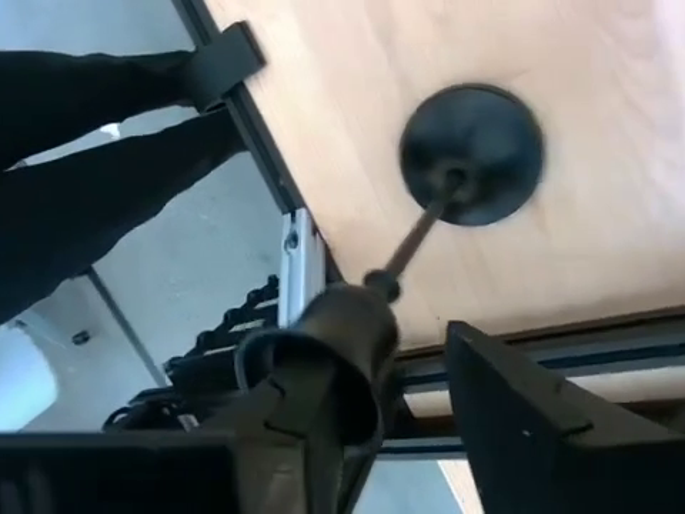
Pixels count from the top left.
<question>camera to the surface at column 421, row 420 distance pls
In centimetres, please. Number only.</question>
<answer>32.5</answer>
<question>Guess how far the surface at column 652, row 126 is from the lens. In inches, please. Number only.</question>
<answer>7.5</answer>
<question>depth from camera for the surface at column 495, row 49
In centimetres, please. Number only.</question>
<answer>20.3</answer>
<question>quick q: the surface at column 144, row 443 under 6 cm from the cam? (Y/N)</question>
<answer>Y</answer>
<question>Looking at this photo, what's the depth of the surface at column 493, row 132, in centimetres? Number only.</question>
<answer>20.8</answer>
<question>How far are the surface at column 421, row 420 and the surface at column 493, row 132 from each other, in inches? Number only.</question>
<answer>8.2</answer>
